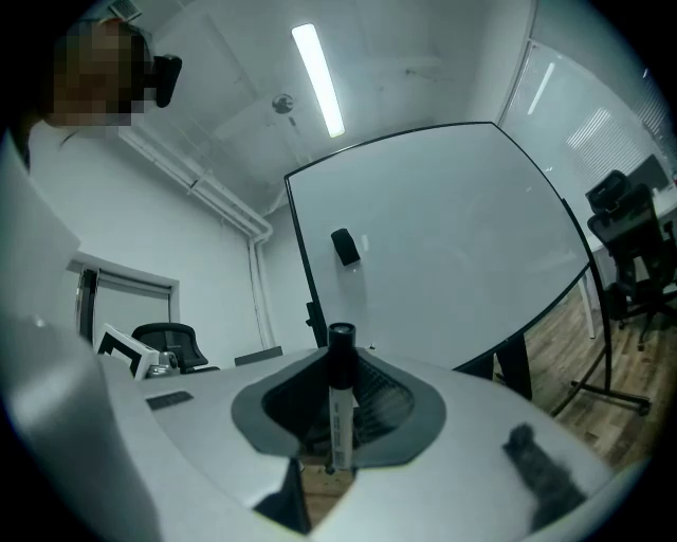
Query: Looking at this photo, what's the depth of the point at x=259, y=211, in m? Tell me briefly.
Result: Looks like 2.547 meters.
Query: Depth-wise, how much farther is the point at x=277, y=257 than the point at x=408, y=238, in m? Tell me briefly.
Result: 2.145 meters more distance.
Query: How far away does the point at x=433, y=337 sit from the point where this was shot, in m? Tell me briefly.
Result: Depth: 0.370 meters.
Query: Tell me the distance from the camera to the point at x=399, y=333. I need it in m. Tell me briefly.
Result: About 0.392 meters from the camera.
